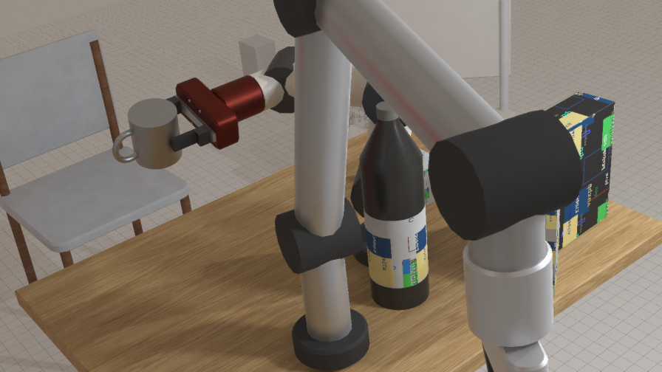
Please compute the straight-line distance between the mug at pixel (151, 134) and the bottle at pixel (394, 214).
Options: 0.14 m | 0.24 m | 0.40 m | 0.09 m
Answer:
0.40 m
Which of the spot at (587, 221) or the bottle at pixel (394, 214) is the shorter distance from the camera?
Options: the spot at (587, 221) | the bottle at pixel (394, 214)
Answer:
the bottle at pixel (394, 214)
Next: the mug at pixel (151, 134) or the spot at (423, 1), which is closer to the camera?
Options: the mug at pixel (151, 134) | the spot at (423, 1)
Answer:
the mug at pixel (151, 134)
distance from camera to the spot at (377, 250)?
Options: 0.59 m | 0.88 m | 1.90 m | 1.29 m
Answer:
1.29 m
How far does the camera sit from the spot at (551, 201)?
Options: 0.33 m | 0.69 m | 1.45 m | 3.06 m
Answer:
0.69 m
